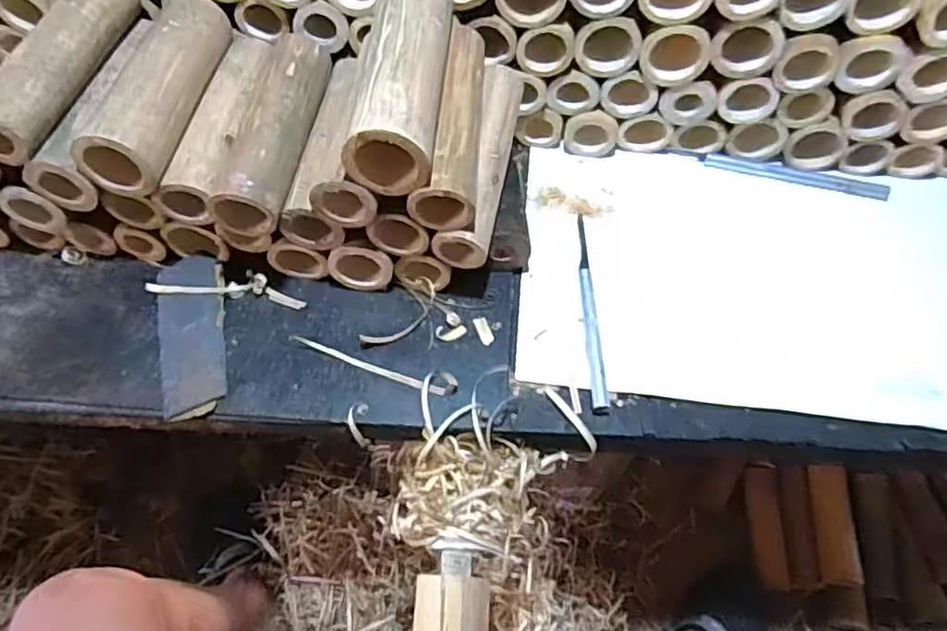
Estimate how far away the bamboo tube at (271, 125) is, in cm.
48.8
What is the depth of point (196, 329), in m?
0.497
